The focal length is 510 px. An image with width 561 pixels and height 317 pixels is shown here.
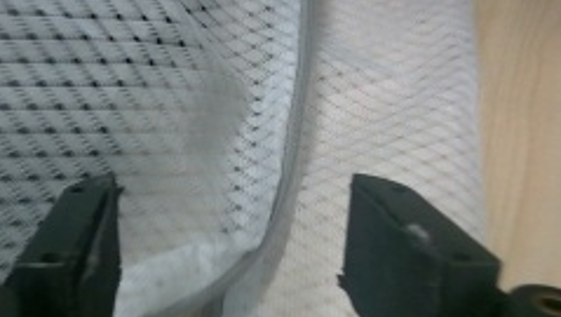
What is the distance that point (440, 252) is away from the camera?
0.253ft

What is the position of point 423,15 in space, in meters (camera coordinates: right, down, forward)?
(0.057, -0.059, 0.224)

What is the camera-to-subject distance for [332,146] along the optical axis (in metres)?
0.186

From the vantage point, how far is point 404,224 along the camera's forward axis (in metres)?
0.086

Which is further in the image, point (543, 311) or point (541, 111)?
point (541, 111)

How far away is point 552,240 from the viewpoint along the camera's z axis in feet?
0.572

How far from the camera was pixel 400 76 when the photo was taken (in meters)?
0.206

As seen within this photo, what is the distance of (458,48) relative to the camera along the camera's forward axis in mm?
215

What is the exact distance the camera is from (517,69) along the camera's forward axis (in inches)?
8.39

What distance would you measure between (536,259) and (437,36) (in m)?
0.094

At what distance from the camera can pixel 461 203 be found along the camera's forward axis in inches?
6.93

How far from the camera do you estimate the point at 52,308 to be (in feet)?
0.205

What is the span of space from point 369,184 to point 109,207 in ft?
0.158

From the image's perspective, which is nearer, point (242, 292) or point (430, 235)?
point (430, 235)

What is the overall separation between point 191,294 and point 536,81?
0.152 meters

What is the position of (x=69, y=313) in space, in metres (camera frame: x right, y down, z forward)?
(-0.028, 0.020, 0.063)

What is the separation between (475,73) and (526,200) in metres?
0.054

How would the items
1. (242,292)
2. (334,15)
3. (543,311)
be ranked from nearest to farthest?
(543,311) < (242,292) < (334,15)

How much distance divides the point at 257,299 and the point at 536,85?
0.134 meters

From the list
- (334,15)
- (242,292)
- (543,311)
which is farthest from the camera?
(334,15)

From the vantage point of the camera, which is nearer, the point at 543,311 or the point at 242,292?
the point at 543,311

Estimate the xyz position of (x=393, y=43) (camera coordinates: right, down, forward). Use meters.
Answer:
(0.044, -0.046, 0.215)
